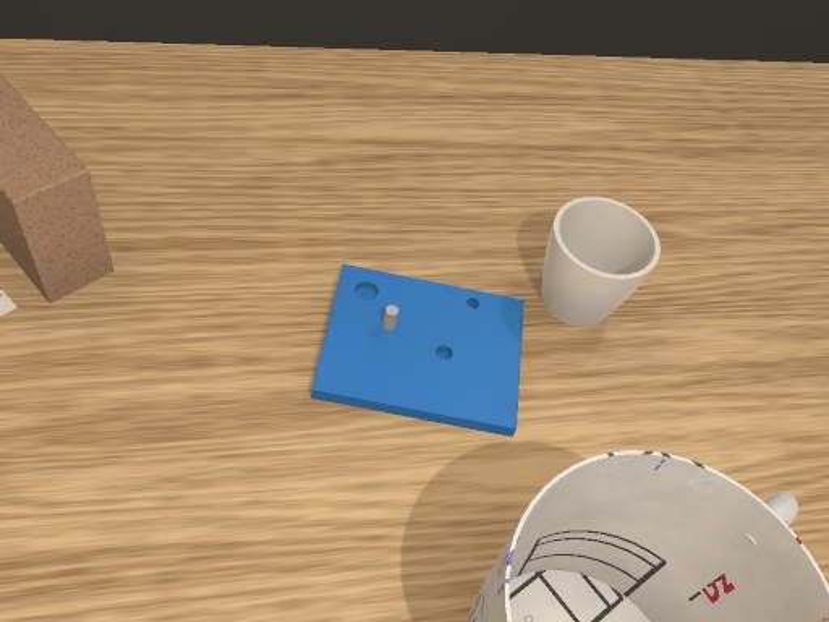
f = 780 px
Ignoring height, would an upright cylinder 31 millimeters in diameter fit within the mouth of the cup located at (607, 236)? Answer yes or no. Yes.
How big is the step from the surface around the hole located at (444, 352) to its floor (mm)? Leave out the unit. 5
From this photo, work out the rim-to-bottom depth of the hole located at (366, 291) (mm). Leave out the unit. 4
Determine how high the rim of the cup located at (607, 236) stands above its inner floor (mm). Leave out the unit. 47
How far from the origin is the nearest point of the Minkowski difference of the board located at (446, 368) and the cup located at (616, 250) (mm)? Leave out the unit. 12
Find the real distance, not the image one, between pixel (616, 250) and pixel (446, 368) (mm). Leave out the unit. 114
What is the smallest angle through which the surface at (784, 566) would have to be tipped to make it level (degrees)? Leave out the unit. 89
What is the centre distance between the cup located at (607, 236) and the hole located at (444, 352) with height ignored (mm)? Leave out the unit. 87
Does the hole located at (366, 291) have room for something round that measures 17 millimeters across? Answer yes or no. No.
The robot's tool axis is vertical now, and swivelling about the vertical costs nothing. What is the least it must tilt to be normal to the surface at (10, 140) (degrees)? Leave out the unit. 0
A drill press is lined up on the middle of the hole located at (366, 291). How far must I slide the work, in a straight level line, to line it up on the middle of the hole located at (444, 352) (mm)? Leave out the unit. 51
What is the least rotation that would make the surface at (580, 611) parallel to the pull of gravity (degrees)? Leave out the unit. 90
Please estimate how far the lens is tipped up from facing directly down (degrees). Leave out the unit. 38
